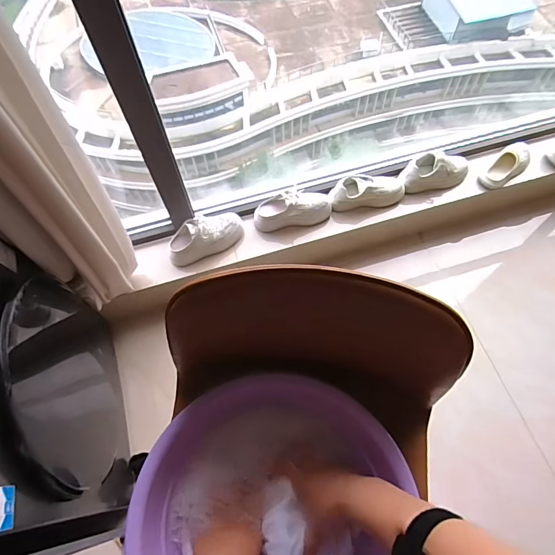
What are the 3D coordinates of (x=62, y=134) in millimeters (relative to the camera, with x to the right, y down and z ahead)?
(-391, -260, 728)

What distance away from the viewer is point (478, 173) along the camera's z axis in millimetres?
1494

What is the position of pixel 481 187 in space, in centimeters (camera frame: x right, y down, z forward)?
(76.7, -34.0, 150.4)

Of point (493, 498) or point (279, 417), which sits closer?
point (279, 417)

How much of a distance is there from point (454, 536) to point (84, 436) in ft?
3.45

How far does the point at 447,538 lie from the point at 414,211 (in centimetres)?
137.8

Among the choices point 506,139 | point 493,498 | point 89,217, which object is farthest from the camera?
point 506,139

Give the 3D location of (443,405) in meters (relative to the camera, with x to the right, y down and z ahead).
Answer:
(0.523, 0.403, 1.259)

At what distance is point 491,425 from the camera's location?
1226 millimetres

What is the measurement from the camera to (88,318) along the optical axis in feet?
4.23

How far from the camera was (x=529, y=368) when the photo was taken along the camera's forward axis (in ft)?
4.57

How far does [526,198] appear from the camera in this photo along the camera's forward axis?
159.5 centimetres

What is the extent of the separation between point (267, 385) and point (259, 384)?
1.1 cm

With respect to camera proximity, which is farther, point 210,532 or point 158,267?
point 158,267

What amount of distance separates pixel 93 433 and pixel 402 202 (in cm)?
127.3

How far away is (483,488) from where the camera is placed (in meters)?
1.19

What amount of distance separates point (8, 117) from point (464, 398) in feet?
4.39

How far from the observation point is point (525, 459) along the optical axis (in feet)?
3.94

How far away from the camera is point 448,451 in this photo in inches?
48.37

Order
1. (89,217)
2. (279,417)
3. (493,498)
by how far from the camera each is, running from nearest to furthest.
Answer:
(279,417) < (89,217) < (493,498)

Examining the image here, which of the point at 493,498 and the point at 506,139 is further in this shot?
the point at 506,139

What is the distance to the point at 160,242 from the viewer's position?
135.2cm

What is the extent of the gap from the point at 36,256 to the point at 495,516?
1449mm
